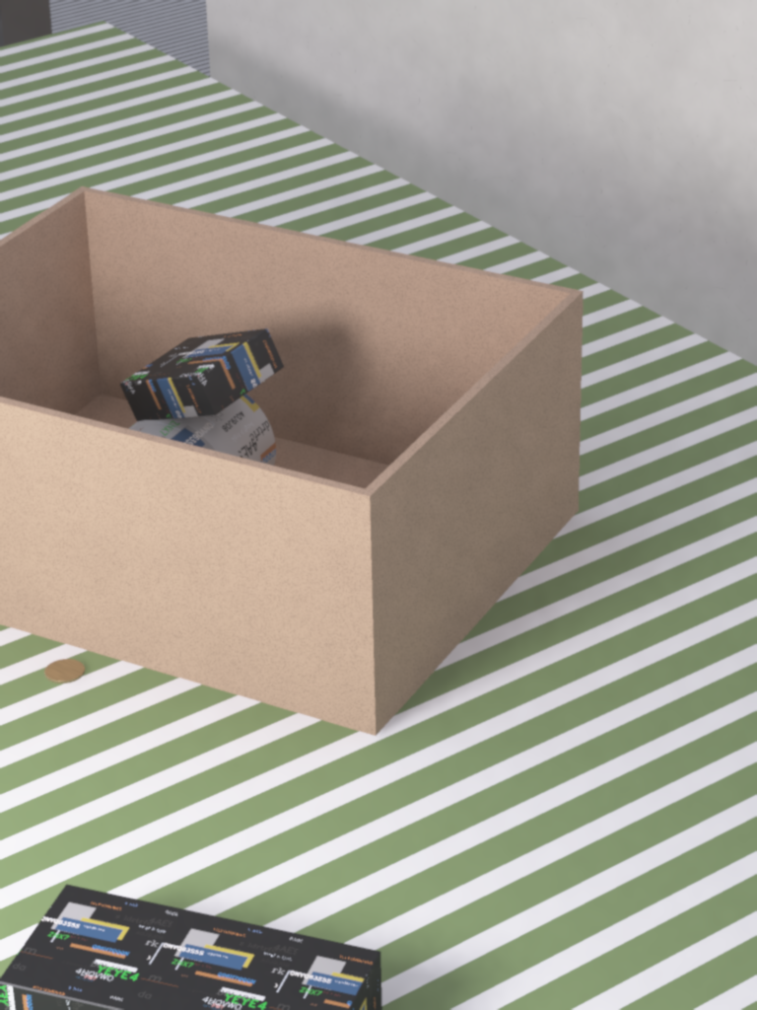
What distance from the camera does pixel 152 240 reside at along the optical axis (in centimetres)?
188.2

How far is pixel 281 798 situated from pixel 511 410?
30.2 centimetres

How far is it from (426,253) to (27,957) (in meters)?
0.965

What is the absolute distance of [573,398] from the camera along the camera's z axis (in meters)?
1.761

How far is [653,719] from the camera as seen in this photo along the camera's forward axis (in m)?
1.602

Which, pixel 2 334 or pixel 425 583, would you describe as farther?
pixel 2 334

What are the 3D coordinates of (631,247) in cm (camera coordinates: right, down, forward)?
(22.3, -22.8, 230.0)

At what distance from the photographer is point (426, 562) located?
1.602 m

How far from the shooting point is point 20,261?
1.838 metres

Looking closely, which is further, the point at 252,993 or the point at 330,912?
the point at 330,912

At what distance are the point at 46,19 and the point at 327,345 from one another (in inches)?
93.37

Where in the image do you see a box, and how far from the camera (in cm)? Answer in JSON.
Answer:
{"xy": [202, 375], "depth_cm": 170.2}

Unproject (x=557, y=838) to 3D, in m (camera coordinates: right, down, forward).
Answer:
(0.103, 0.193, 1.503)

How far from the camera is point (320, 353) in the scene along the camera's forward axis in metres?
1.856

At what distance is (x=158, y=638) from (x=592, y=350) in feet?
1.744

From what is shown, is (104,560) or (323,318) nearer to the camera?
(104,560)

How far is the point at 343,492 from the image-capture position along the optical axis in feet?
4.970

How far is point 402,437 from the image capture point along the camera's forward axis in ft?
6.088
